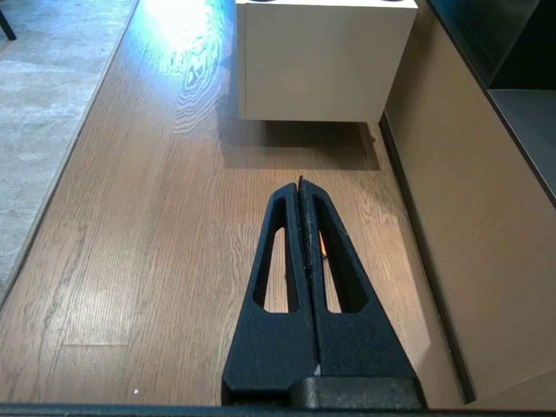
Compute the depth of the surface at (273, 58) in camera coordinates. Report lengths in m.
0.841
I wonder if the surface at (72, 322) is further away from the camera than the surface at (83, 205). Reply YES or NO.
NO
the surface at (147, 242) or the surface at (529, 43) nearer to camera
surface at (529, 43)
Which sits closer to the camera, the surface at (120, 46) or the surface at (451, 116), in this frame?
surface at (451, 116)
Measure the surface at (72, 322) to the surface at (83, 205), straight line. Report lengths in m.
0.303
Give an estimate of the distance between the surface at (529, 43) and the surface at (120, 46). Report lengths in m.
1.292
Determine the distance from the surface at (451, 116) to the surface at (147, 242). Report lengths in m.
0.706
